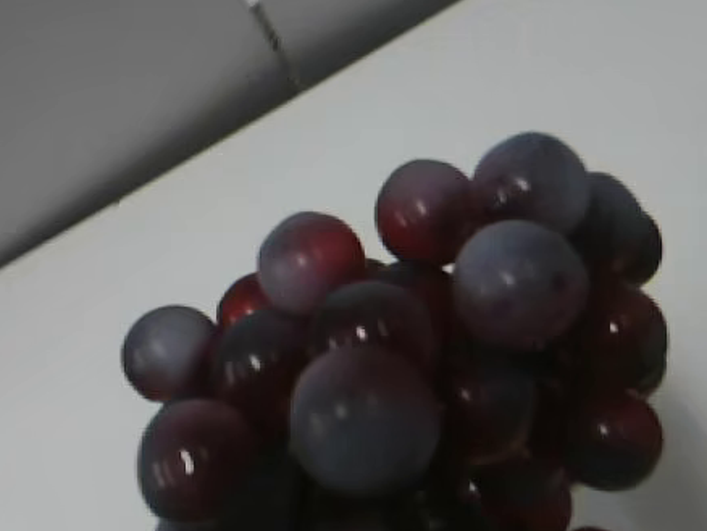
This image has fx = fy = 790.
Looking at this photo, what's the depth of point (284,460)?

106 mm

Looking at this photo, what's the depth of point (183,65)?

409 mm

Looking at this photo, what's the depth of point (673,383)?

356 mm

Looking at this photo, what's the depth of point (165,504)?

115 mm

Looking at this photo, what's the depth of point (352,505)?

102 mm

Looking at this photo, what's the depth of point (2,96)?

372 mm

